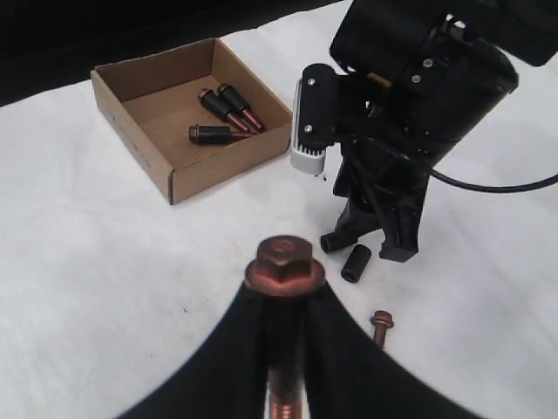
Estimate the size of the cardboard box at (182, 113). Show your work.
Real span ≈ 16.0 cm
Edge pixels: (123, 141), (257, 78)
Span in pixels = √((257 - 123)² + (141 - 78)²) = 148 px
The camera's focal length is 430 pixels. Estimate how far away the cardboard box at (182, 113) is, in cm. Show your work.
Depth = focal length × real span / span in pixels = 430 × 16.0 / 148 = 46.5 cm
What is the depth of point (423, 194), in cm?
32.0
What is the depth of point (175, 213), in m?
0.412
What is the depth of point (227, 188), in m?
0.442
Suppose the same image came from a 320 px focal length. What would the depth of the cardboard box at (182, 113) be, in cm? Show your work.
Depth = focal length × real span / span in pixels = 320 × 16.0 / 148 = 34.6 cm
